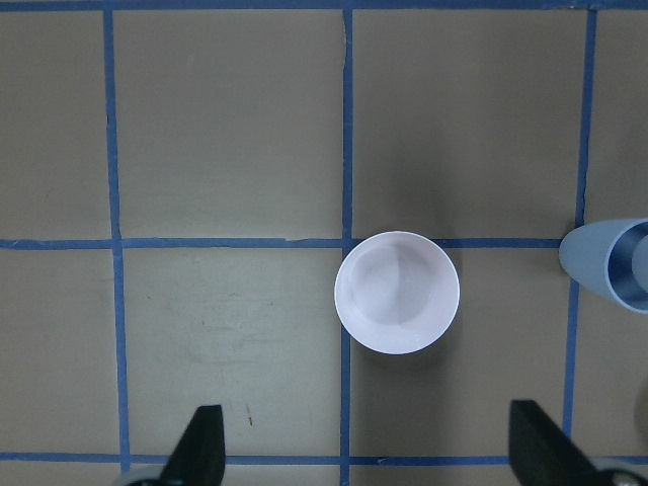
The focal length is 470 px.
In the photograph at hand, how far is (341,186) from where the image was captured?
48.2 centimetres

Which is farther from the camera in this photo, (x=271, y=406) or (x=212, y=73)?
(x=271, y=406)

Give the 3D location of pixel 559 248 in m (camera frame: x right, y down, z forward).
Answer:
(0.240, 0.004, 0.484)

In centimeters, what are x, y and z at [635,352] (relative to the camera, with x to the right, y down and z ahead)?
(32.8, 11.5, 49.7)

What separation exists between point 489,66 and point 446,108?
0.195 ft

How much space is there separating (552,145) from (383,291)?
0.227m

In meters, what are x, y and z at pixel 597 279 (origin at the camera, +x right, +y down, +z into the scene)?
(0.230, 0.030, 0.398)

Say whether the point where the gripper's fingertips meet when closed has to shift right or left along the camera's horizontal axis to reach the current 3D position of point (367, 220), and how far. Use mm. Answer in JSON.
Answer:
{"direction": "right", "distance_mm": 29}

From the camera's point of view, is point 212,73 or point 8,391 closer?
point 212,73

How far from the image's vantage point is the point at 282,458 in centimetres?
51.1

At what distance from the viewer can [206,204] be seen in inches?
19.08

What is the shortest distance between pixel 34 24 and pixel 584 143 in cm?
56.7

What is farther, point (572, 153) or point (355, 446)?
point (355, 446)

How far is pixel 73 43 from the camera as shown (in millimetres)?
469

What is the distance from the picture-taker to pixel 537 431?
12.6 cm

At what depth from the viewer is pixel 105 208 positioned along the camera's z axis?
1.593ft

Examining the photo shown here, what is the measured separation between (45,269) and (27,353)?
94mm

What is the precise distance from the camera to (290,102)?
1.556ft

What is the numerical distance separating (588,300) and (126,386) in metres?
0.499

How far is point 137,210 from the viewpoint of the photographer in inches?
19.12

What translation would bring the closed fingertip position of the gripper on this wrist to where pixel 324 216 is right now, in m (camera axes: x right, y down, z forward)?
(-0.015, -0.087, 0.325)

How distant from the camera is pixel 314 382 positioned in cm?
50.2

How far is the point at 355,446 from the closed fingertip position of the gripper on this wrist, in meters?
0.384

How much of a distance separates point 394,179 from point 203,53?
0.230m

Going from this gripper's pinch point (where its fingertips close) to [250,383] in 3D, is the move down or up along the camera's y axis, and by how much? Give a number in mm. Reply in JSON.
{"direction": "down", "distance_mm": 91}
